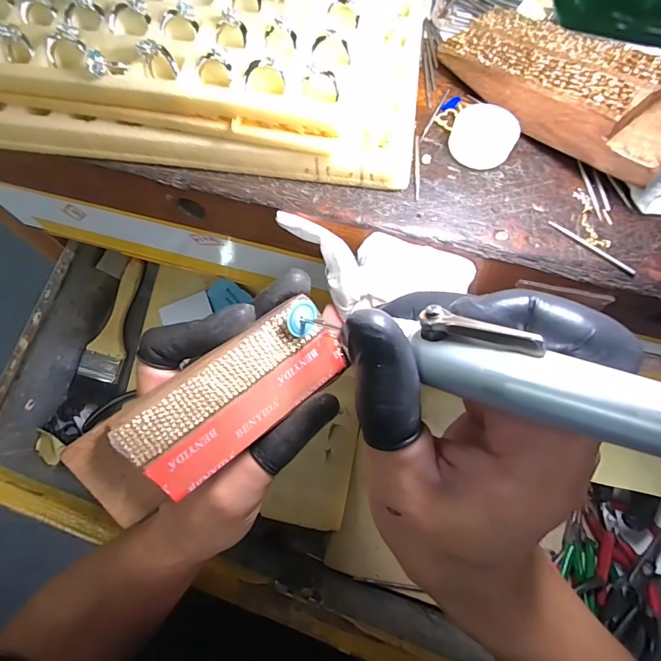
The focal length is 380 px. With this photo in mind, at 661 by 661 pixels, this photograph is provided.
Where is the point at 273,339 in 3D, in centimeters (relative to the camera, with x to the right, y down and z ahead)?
(-2.7, 0.4, 18.1)

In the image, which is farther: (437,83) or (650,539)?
(650,539)

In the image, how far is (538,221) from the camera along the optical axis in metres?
0.19

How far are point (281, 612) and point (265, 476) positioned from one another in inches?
7.49

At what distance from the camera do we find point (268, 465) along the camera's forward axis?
185 mm

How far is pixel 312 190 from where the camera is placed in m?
0.20

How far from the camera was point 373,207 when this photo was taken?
7.63 inches

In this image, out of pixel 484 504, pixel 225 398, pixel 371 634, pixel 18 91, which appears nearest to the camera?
pixel 484 504

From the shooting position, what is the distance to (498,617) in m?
0.16

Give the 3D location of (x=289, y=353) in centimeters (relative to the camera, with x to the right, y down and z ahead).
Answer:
(-2.0, 1.1, 18.4)

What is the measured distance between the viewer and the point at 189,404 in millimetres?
168

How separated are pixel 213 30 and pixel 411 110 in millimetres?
109

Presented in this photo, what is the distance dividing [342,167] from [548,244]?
107 millimetres

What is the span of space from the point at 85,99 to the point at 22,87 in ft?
0.12

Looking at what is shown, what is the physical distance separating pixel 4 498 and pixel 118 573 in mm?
171

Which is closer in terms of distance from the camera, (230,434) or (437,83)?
(230,434)

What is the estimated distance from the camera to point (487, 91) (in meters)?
0.20

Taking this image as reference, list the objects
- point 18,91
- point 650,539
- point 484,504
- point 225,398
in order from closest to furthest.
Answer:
point 484,504
point 225,398
point 18,91
point 650,539

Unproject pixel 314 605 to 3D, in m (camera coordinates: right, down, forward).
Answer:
(-0.013, 0.219, 0.303)

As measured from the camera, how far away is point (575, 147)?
0.19 m

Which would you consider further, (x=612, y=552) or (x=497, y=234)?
(x=612, y=552)

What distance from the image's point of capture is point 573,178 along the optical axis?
0.20 meters

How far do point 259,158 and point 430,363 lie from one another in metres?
0.14
